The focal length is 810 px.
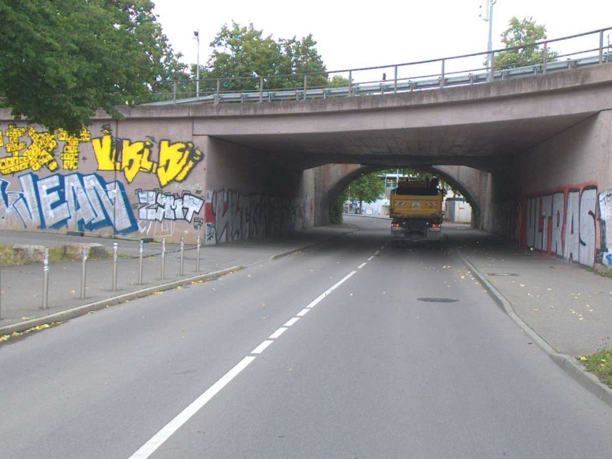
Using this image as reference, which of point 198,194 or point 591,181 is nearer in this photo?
point 591,181

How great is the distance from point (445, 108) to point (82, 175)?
668 inches

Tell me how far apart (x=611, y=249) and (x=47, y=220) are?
80.8ft

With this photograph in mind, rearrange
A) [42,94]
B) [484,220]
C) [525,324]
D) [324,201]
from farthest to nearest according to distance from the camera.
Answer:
[324,201]
[484,220]
[42,94]
[525,324]

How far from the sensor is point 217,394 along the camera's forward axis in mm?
7381

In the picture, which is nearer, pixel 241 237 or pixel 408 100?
pixel 408 100

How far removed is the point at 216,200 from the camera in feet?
116

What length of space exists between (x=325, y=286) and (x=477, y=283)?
12.8ft

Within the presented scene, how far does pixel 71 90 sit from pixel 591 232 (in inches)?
599

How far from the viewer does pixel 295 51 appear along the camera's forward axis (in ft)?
205

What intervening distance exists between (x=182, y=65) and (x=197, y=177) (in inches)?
1360

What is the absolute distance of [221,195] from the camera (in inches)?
1436

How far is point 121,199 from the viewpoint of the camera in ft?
117

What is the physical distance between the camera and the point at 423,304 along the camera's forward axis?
15.1m

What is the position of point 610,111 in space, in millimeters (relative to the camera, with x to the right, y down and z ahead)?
(8689, -3198, 22746)

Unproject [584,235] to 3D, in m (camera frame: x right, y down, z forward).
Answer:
(8.72, 0.18, 25.03)

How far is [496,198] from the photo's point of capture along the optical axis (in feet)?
180

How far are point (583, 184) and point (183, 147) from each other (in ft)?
55.4

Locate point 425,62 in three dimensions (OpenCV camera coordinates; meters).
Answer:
(4.18, -5.58, 28.30)

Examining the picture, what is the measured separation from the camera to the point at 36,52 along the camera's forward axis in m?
19.9

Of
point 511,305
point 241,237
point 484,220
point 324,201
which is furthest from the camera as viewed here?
point 324,201

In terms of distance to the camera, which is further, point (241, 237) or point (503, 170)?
point (503, 170)

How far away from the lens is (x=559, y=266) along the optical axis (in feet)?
81.1
